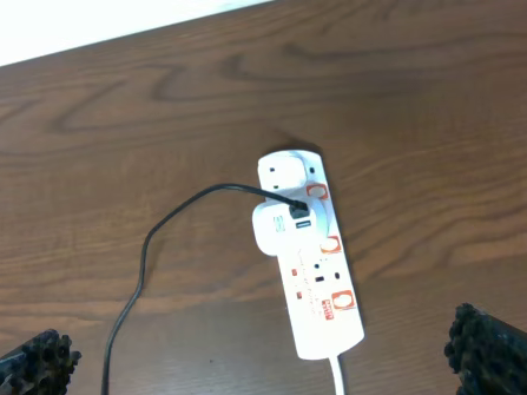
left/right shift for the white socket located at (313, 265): Right by 6.6 cm.
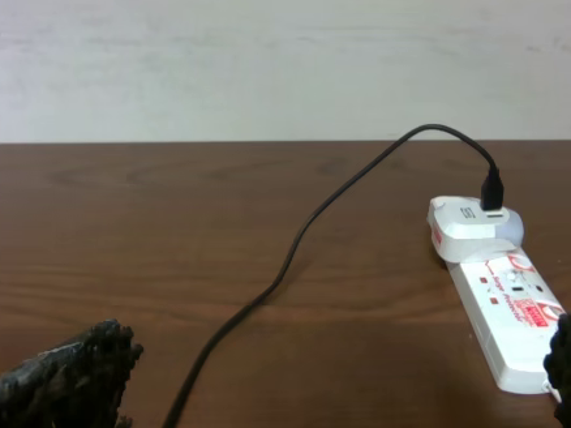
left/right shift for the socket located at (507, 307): Right by 12.4 cm.
